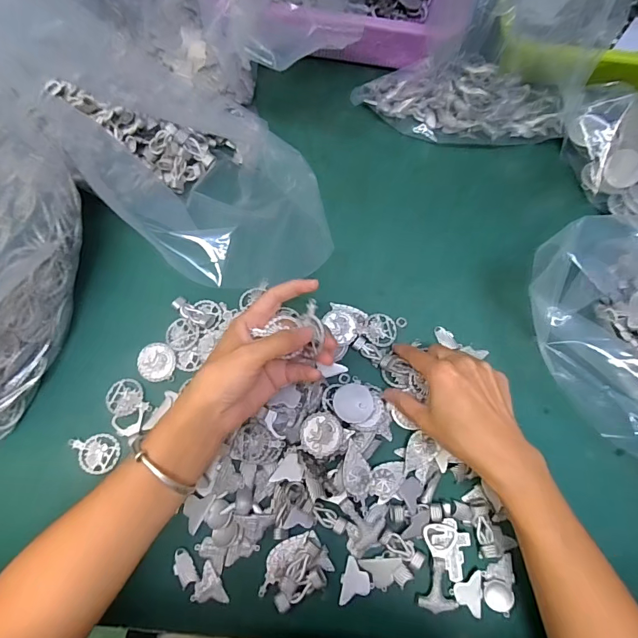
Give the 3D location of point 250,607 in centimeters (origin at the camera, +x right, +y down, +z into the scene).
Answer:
(-5.7, 24.0, 34.3)

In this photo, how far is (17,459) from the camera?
0.383 m

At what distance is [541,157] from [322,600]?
0.523 metres

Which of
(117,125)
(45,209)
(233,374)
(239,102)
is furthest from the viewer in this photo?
(239,102)

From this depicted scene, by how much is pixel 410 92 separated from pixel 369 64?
7.7 cm

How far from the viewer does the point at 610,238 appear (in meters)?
0.403

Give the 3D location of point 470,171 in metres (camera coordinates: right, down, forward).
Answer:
(0.178, -0.172, 0.483)

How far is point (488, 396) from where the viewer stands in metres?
0.323

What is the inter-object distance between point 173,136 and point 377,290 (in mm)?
265

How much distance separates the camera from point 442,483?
38.0 centimetres

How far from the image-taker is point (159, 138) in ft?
1.402

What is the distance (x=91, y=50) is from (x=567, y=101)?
506mm

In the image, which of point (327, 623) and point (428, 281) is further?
point (428, 281)

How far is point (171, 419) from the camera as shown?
0.981ft

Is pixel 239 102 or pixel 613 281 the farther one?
pixel 239 102

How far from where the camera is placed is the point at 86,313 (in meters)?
0.413

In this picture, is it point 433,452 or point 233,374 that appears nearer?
point 233,374

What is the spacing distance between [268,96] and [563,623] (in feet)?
1.869

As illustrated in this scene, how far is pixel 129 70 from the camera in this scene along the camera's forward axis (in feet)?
1.407

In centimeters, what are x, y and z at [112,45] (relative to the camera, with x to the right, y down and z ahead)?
(-21.7, -28.6, 43.2)

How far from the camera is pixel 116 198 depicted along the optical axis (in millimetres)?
409

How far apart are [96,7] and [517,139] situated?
488 mm

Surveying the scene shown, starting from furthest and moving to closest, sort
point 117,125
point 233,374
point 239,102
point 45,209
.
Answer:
point 239,102
point 117,125
point 45,209
point 233,374
